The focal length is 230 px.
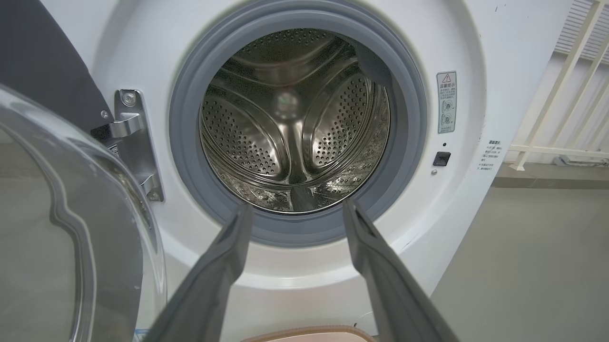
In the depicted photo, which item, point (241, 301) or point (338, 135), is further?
point (338, 135)

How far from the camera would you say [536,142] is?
48.84 inches

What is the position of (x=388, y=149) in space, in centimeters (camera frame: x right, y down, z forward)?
(13.1, -2.4, 35.7)

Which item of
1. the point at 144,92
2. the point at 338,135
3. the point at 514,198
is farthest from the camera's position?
the point at 514,198

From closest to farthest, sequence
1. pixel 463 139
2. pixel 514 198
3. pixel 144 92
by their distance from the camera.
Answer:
1. pixel 144 92
2. pixel 463 139
3. pixel 514 198

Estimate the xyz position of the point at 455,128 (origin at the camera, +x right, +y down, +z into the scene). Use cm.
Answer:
(20.9, -5.0, 31.6)

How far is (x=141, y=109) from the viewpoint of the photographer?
24.3 cm

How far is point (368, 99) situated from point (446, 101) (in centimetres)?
33.4

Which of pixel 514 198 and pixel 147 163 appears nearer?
pixel 147 163

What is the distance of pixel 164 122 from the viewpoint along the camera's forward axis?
255 mm

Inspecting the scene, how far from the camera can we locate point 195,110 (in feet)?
0.834

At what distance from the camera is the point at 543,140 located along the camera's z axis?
4.072ft

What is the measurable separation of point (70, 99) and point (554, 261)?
1.319 meters

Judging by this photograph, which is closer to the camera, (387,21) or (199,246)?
(387,21)

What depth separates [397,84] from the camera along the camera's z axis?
28.2 centimetres

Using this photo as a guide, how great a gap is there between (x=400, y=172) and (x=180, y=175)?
11.63 inches

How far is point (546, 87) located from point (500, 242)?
2.859 feet

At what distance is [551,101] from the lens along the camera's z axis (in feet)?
3.693

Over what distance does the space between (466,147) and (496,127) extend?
0.145ft

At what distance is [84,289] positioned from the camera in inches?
6.67

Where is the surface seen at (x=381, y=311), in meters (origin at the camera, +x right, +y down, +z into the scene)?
(0.021, 0.040, 0.062)

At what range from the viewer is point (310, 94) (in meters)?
0.582

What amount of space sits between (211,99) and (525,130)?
5.148ft
